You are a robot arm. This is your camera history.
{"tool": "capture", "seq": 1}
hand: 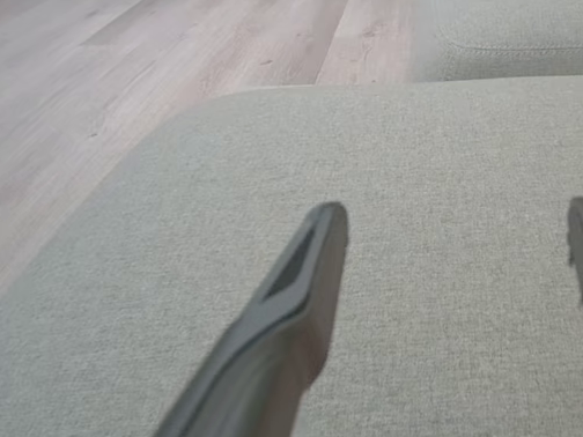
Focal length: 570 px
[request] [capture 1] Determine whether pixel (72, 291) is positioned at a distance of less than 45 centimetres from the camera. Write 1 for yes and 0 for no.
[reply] 1
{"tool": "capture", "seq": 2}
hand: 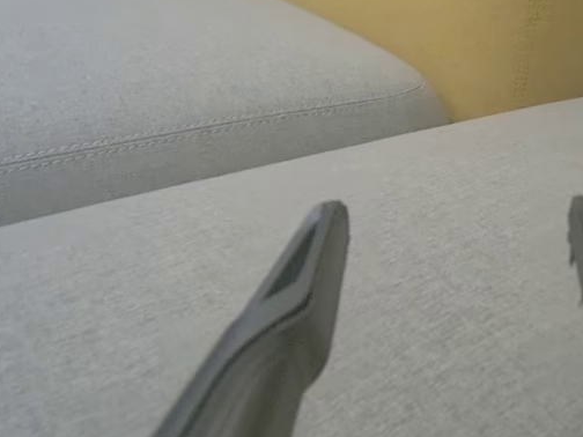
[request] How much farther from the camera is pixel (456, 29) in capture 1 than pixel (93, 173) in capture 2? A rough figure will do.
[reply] 23 centimetres
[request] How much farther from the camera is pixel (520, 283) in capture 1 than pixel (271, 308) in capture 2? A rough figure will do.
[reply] 18 centimetres
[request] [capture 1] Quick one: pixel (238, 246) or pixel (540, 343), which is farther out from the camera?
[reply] Pixel (238, 246)
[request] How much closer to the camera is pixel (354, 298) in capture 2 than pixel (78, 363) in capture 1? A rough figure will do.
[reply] 11 centimetres
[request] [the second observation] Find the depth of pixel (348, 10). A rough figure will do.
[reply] About 76 centimetres
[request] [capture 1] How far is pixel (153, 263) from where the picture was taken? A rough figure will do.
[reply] About 36 centimetres
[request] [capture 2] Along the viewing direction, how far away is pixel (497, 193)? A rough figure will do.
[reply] About 26 centimetres
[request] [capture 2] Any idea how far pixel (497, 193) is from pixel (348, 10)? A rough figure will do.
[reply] About 57 centimetres
